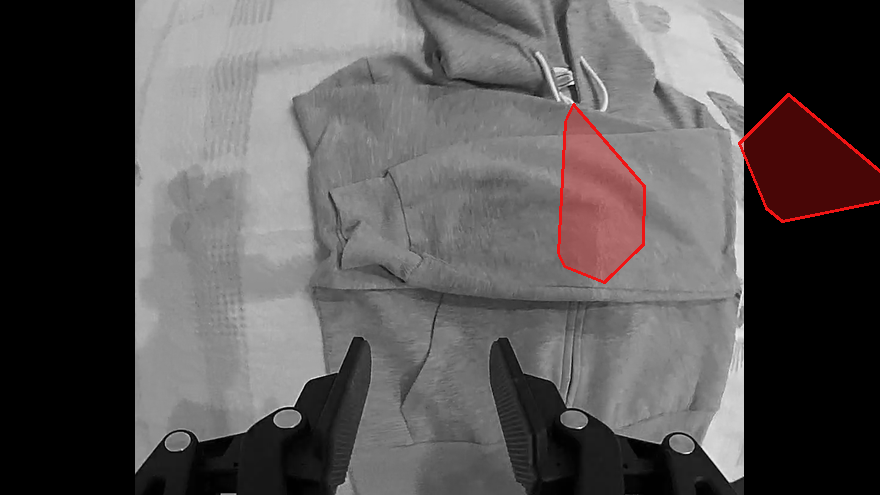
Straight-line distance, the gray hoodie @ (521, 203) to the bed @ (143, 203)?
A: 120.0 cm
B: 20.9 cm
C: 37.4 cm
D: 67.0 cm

C: 37.4 cm

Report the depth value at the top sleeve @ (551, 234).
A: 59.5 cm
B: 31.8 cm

B: 31.8 cm

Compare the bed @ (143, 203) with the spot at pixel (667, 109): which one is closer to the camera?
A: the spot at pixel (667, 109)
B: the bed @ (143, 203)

B: the bed @ (143, 203)

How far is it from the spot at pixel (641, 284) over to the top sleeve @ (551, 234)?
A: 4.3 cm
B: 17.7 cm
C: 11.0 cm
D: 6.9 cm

C: 11.0 cm

